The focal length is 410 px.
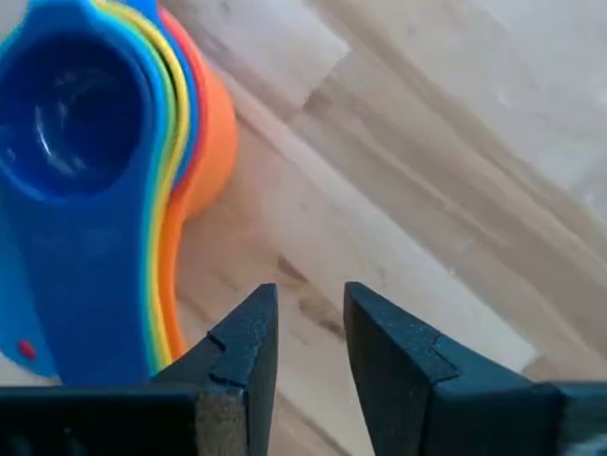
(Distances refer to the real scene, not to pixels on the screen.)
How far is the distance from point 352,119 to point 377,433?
131 mm

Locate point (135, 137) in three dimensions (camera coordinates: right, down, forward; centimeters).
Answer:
(-5.1, -2.8, 12.2)

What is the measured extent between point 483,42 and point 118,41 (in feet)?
0.47

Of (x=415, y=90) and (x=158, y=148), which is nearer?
(x=158, y=148)

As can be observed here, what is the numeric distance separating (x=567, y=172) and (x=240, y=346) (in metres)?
0.16

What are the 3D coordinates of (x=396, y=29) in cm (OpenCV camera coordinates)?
(3.9, -8.4, 17.6)

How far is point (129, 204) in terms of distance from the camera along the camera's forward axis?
118mm

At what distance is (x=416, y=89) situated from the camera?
17.7cm

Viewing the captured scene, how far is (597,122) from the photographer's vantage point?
0.17 metres

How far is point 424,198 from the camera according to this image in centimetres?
17.8

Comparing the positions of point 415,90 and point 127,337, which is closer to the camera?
point 127,337

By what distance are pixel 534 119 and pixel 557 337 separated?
0.09 metres

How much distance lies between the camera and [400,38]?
6.94 inches

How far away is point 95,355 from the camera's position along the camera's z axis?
128 millimetres

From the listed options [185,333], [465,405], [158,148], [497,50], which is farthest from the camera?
[185,333]

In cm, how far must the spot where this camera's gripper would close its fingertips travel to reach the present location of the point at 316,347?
8.4

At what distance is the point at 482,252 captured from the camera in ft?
0.58

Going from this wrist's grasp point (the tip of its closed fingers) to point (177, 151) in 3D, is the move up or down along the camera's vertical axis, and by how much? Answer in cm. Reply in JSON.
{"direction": "up", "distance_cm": 4.2}

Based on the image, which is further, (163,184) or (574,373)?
(574,373)

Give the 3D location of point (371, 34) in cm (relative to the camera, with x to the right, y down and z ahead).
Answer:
(2.9, -8.3, 17.8)

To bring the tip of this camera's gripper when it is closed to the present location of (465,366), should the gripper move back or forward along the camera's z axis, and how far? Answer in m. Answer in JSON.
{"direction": "back", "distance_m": 0.045}

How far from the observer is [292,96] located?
0.18m

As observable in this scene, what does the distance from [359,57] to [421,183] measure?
0.197 feet

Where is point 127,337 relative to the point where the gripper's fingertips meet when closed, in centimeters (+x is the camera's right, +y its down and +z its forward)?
(-5.9, 1.6, 1.6)

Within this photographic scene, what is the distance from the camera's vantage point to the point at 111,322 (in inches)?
4.92

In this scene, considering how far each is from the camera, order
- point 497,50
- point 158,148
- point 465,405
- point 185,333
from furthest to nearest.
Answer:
point 185,333, point 497,50, point 158,148, point 465,405

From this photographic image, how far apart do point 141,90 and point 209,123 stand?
0.076ft
